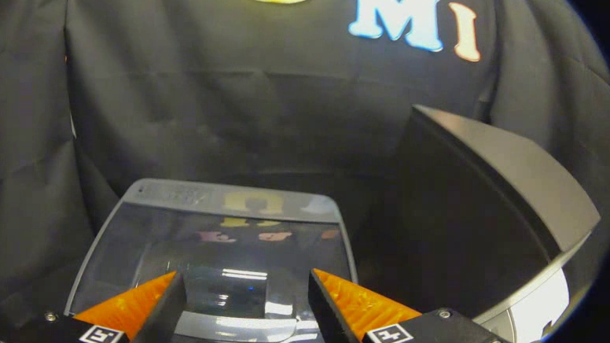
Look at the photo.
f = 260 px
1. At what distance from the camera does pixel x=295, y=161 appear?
About 34.4 inches
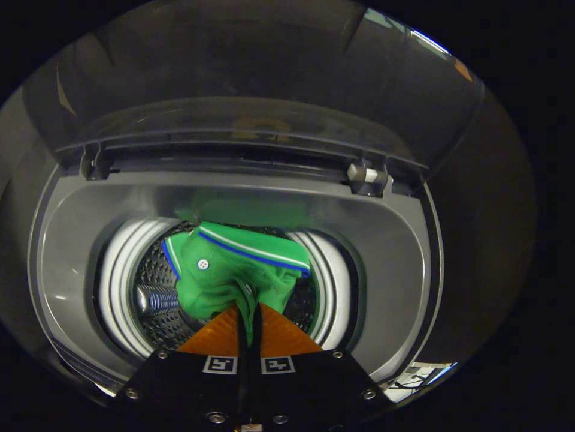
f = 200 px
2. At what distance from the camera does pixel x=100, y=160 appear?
About 3.9 inches
